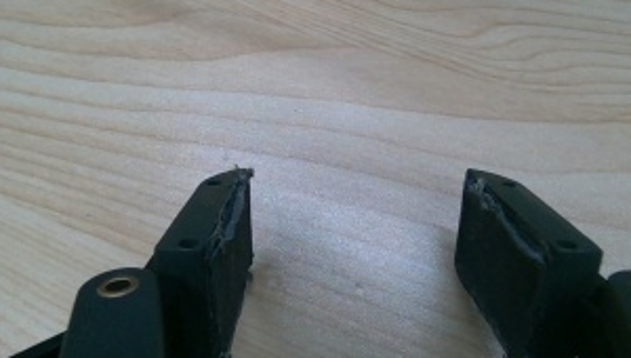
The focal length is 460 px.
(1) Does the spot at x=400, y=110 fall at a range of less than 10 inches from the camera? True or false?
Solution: true
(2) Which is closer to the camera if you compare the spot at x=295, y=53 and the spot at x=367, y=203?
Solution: spot at x=367, y=203
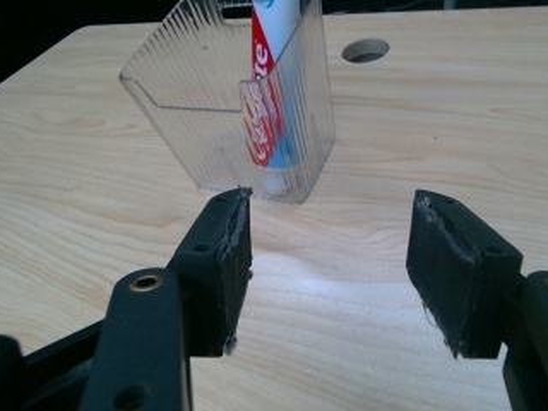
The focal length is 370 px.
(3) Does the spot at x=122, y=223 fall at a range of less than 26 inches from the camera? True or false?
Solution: true
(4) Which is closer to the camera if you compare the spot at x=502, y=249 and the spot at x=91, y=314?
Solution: spot at x=502, y=249
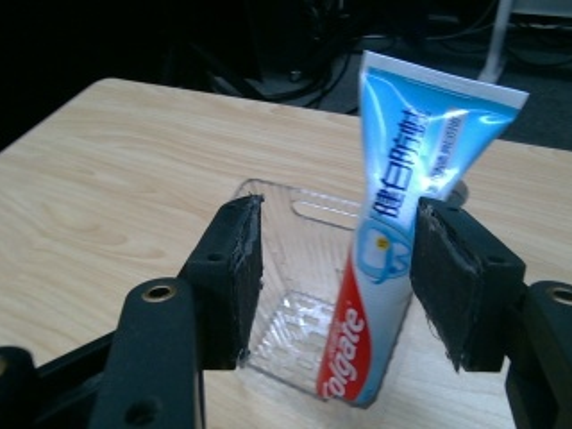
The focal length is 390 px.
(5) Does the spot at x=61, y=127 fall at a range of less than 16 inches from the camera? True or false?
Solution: false
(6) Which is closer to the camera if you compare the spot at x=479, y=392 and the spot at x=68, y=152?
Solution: spot at x=479, y=392
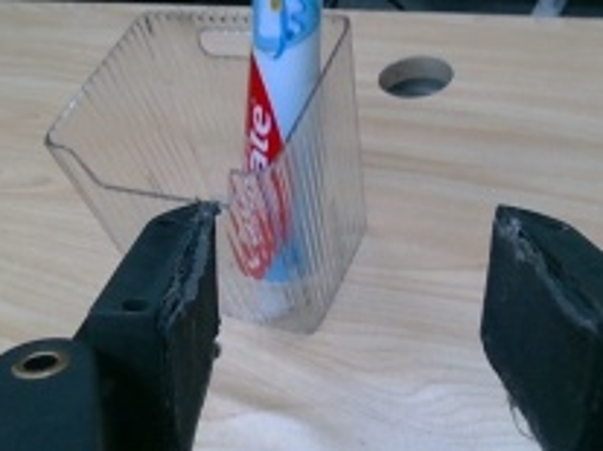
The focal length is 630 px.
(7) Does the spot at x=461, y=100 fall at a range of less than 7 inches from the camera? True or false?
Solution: false
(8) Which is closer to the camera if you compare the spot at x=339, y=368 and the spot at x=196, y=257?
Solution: spot at x=196, y=257
